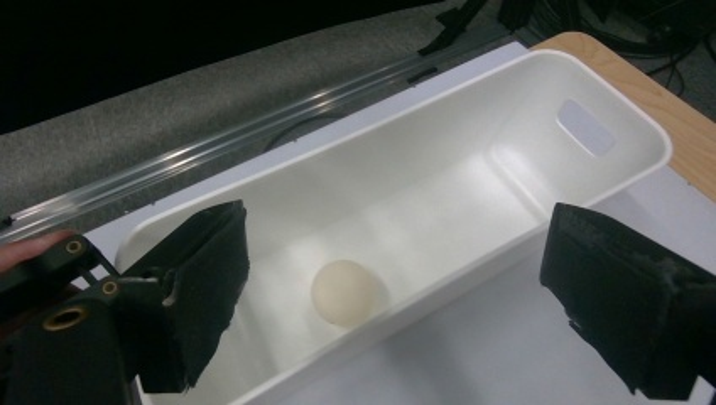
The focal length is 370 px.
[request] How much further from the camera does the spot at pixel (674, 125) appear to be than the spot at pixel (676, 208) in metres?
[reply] Roughly 0.06 meters.
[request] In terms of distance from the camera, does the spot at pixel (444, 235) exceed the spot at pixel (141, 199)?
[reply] No.
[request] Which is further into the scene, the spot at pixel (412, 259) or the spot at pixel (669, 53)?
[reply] I think the spot at pixel (669, 53).
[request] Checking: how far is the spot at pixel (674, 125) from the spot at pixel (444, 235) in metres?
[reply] My estimate is 0.26 meters.
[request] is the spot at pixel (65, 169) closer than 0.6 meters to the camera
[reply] No.
